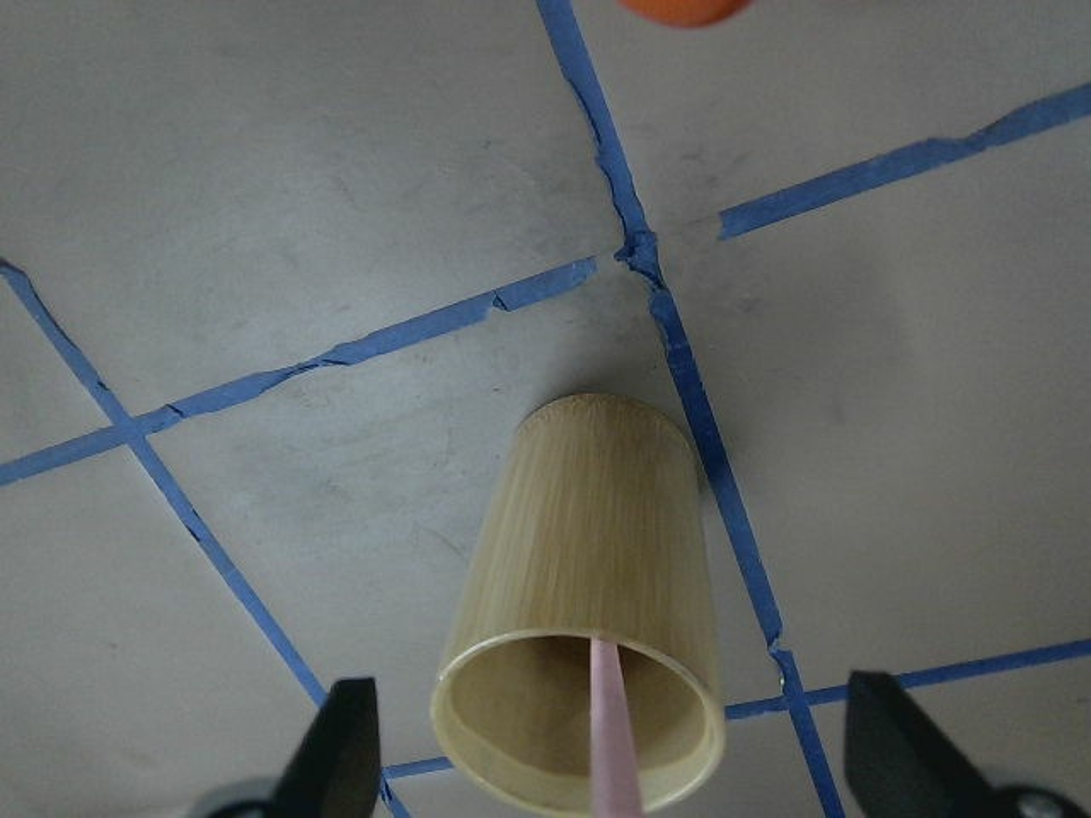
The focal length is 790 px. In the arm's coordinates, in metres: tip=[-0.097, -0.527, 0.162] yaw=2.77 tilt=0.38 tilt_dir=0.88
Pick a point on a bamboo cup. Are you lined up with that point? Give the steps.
Bamboo cup: at (592, 544)
Where the gripper would land: (631, 373)
Gap right in the picture ≈ -0.008 m
Gap up in the picture ≈ -0.015 m
Picture right, in the arm's axes = (cos(yaw), sin(yaw)) = (cos(2.77), sin(2.77)) = (-0.932, 0.363)
Picture up, in the arm's axes = (-sin(yaw), cos(yaw)) = (-0.363, -0.932)
Move = gap right · picture right + gap up · picture up = -0.008 · (-0.932, 0.363) + (-0.015) · (-0.363, -0.932) = (0.013, 0.011) m
New position = tip + move = (-0.097, -0.527) + (0.013, 0.011) = (-0.084, -0.516) m
Distance to move = √(0.013² + 0.011²) = 0.017 m
Lined up (within 0.02 m)? 0.017 < 0.02, so yes
